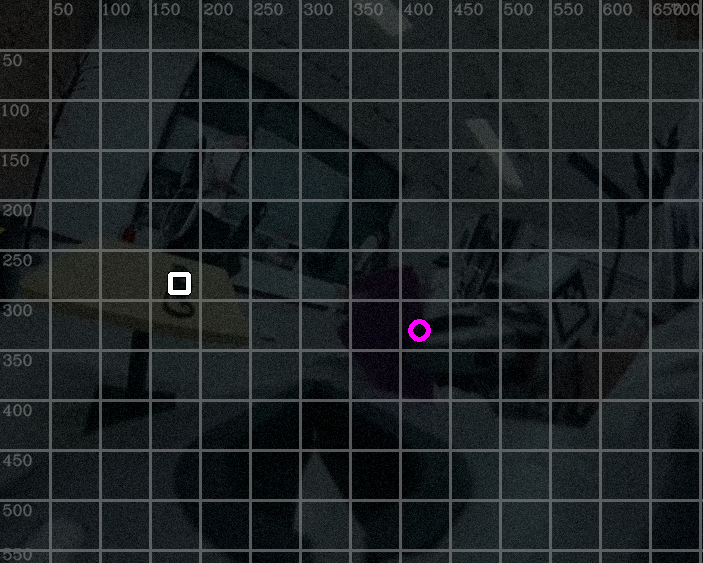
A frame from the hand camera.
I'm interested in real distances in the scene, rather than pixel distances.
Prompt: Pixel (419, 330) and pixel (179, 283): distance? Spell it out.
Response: sixty-eight centimetres

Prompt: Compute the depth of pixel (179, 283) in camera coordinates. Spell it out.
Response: sixty centimetres

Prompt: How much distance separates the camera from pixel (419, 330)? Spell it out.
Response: twenty centimetres

